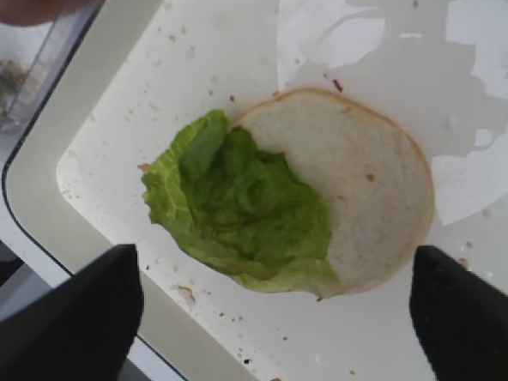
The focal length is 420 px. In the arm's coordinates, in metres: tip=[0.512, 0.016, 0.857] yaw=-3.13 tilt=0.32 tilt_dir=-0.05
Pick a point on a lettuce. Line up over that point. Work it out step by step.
Lettuce: pixel (235, 208)
Where the gripper would land: (318, 197)
Error right in the image ~ -0.028 m
Error up in the image ~ -0.001 m
Image right, in the arm's axes = (cos(yaw), sin(yaw)) = (cos(-3.13), sin(-3.13)) = (-1.000, -0.012)
Image up, in the arm's axes = (-sin(yaw), cos(yaw)) = (0.012, -1.000)
Move = error right * image right + error up * image up = -0.028 * (-1.000, -0.012) + (-0.001) * (0.012, -1.000) = (0.028, 0.001) m
New position = tip + move = (0.512, 0.016) + (0.028, 0.001) = (0.540, 0.017) m
Length of the move = sqrt(0.028**2 + 0.001**2) = 0.028 m
Lined up to begin with (within 0.02 m)? 0.028 >= 0.02, so no
